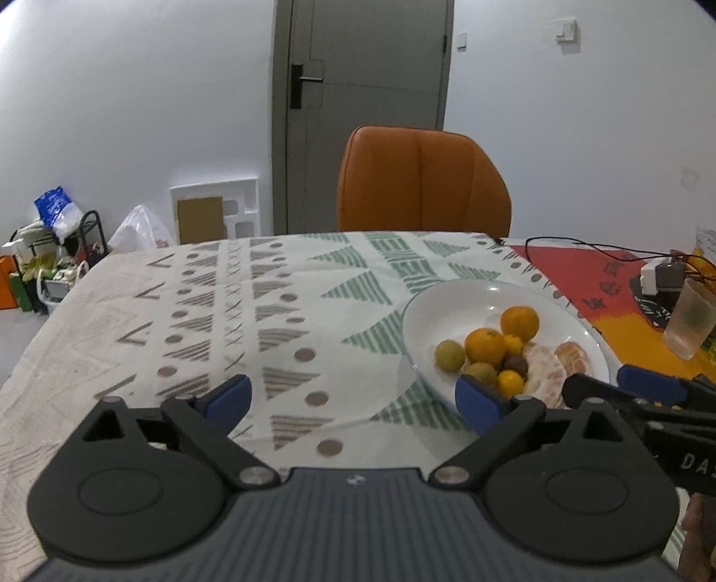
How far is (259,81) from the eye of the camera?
1277mm

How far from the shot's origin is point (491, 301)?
0.34 metres

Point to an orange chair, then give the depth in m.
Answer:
(422, 179), 0.789 m

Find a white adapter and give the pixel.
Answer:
[656,273]

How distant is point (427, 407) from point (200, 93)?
164.6 centimetres

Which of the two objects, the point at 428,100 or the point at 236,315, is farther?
the point at 428,100

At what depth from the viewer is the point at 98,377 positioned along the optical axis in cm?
23.7

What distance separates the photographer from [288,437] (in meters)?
0.23

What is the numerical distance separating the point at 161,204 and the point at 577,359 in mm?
1801

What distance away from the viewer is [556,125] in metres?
0.86

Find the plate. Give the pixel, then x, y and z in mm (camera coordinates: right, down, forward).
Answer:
[447, 309], at (93, 10, 328)

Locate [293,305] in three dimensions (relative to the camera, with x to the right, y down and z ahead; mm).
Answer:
(-66, 6, 353)

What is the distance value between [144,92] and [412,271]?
63.92 inches

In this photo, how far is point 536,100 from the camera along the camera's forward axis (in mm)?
914

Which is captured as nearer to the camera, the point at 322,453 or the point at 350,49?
the point at 322,453

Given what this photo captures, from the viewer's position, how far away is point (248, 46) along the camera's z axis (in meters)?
1.16

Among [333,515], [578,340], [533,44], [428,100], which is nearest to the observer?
[333,515]

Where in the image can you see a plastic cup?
(691, 320)

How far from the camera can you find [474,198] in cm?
80.4

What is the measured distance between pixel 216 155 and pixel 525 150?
1.38 m

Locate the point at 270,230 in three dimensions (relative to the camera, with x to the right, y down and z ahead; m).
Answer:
(-0.445, -0.361, 1.695)
